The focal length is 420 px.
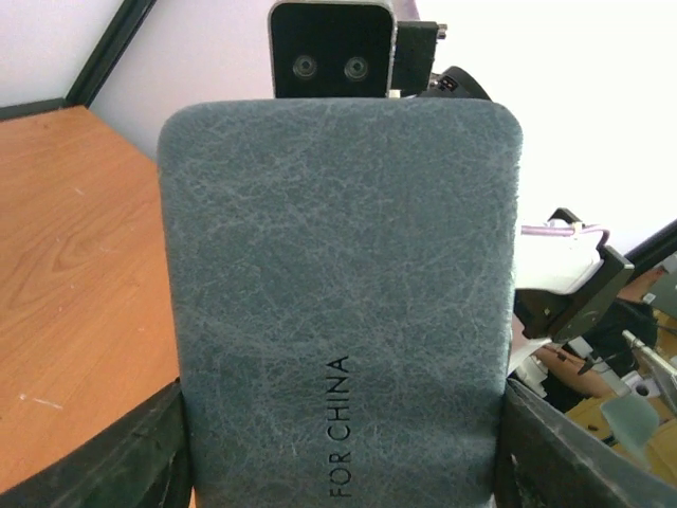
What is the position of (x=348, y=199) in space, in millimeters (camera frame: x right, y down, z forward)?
(2, -10, 73)

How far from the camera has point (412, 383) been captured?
0.263 feet

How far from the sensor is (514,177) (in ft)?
0.242

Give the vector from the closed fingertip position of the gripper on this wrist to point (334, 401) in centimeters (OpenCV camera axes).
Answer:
(-0.1, -0.6, -1.4)

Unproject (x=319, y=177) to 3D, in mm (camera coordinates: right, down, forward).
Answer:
(-3, -14, 72)

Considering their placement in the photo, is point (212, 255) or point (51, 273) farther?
point (51, 273)

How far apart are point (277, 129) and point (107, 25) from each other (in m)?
0.794

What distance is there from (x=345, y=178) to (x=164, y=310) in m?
0.506

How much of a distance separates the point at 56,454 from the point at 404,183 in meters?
0.390

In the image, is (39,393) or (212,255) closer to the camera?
(212,255)

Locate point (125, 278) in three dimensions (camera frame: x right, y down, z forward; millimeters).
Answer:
(-259, 29, 510)

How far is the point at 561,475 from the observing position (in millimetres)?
68

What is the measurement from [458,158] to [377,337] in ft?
0.117

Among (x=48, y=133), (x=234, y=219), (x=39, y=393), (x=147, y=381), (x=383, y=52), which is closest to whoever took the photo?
(x=234, y=219)

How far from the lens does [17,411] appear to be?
0.331 meters

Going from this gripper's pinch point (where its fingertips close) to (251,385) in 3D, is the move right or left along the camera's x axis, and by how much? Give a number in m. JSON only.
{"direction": "left", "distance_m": 0.018}

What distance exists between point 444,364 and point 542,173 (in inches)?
31.67

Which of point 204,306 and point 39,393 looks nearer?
point 204,306

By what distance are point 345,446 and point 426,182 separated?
54mm

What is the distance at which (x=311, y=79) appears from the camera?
14.7 centimetres

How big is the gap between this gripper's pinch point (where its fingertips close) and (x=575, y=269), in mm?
359

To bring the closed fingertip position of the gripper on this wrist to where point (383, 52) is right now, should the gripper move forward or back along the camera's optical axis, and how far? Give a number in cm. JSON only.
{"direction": "forward", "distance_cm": 4.5}

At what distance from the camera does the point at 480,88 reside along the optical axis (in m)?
0.219

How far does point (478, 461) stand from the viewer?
0.084m

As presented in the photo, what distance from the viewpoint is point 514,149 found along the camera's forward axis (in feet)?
0.240

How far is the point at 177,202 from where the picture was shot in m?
0.073

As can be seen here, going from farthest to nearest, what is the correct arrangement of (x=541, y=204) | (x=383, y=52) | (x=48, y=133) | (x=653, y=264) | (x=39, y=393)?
(x=653, y=264) → (x=541, y=204) → (x=48, y=133) → (x=39, y=393) → (x=383, y=52)
